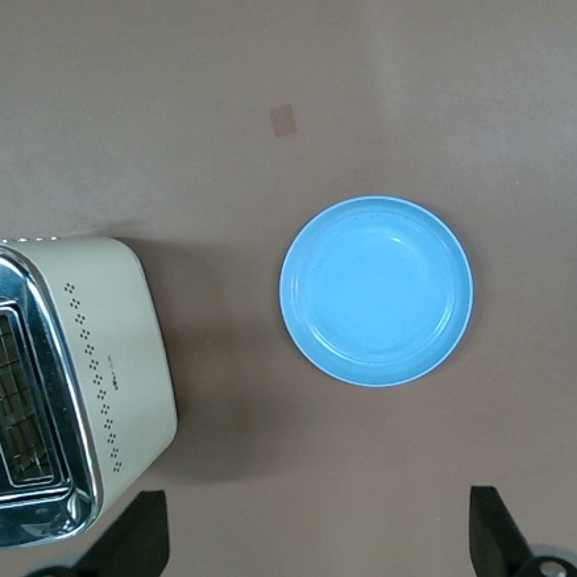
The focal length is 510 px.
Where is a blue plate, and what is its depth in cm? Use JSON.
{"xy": [374, 277], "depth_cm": 54.0}
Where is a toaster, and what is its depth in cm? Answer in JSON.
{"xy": [48, 320], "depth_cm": 38.7}
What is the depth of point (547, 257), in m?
0.535
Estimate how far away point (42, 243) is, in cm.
43.6
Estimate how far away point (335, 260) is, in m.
0.538
